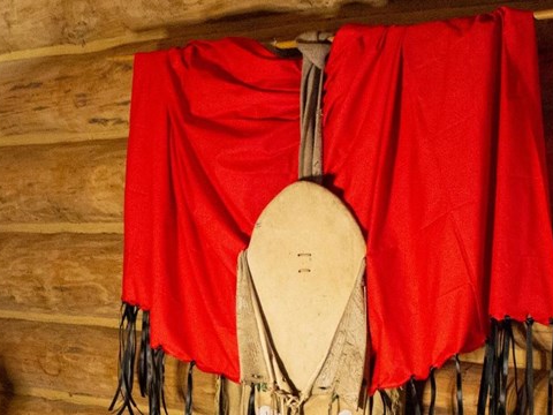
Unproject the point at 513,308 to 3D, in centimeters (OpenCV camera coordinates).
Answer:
(55, 24, 196)

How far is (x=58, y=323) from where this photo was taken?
3177 millimetres

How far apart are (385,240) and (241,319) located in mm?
465

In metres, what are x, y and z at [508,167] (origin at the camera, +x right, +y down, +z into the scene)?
(0.54, -0.09, 1.97)

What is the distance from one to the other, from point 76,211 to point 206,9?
2.86 feet

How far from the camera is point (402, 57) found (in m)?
2.13

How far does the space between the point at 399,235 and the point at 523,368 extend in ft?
1.71

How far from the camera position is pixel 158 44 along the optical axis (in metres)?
2.95

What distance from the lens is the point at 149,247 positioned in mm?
2499

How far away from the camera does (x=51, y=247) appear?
3.13 m

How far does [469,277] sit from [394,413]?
48 centimetres

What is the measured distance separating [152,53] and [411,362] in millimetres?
1196

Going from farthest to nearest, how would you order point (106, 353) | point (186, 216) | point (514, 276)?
point (106, 353)
point (186, 216)
point (514, 276)

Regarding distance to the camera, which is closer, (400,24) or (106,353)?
(400,24)

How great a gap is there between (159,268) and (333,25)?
90cm

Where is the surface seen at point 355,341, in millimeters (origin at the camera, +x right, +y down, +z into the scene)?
(201, 342, 2142)

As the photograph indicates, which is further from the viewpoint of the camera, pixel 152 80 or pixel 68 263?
pixel 68 263

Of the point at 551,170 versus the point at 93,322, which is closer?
the point at 551,170

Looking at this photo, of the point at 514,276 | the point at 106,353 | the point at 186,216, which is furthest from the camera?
the point at 106,353

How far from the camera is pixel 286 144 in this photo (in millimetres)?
2309

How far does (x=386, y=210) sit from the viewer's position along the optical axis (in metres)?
2.14

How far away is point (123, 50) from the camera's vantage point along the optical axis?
3043 millimetres

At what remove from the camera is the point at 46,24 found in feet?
10.5
